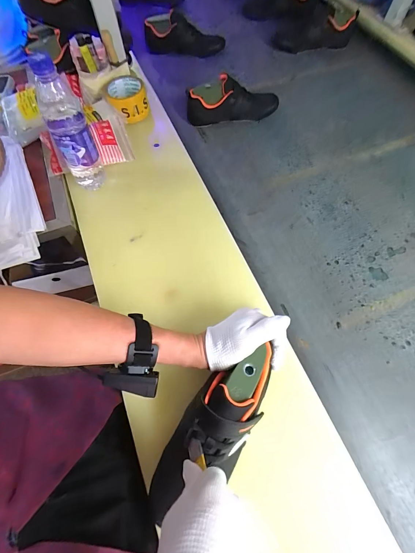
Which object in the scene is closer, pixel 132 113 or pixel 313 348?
pixel 313 348

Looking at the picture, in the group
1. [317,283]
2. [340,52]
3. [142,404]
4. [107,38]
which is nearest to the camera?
[142,404]

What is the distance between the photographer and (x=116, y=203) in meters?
0.565

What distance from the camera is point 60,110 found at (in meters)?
0.426

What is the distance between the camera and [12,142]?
1.882 feet

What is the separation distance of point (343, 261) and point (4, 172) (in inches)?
27.66

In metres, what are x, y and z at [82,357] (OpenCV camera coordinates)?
(-0.140, 0.090, 0.300)

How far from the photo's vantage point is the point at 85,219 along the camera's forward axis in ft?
1.820

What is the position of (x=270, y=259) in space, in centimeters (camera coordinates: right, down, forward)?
(13.0, -3.6, 55.4)

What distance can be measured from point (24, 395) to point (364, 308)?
0.576 m

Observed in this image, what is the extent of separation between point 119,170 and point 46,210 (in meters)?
0.169

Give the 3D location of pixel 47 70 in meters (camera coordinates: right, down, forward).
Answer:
(-0.226, -0.292, 0.380)

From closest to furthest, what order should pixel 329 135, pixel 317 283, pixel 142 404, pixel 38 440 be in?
pixel 38 440 → pixel 142 404 → pixel 317 283 → pixel 329 135

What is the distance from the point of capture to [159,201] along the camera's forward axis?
56.7 cm

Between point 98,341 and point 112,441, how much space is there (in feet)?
0.564

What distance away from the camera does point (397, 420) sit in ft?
1.410

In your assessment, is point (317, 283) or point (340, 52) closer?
point (317, 283)

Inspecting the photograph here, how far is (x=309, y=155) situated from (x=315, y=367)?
515 mm

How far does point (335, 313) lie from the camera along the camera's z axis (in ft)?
1.672

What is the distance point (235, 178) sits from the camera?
2.090ft

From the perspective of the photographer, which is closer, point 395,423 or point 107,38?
point 395,423

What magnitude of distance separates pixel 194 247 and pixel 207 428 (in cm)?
32.1

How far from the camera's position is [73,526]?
0.295m
